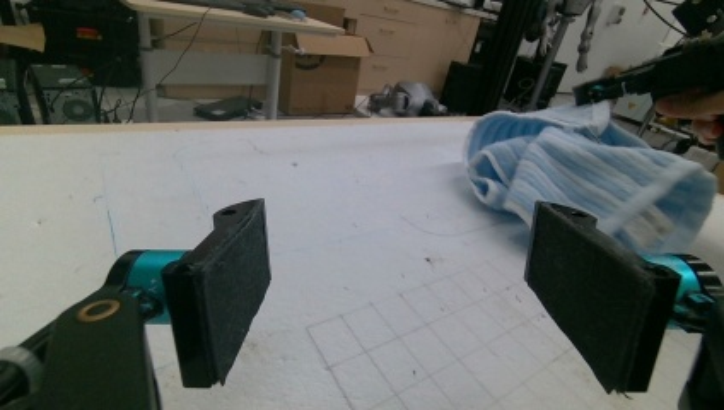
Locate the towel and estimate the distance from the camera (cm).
x=579, y=168, 27.9 centimeters
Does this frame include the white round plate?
no
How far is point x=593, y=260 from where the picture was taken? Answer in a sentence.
It's 7.7 centimeters away.
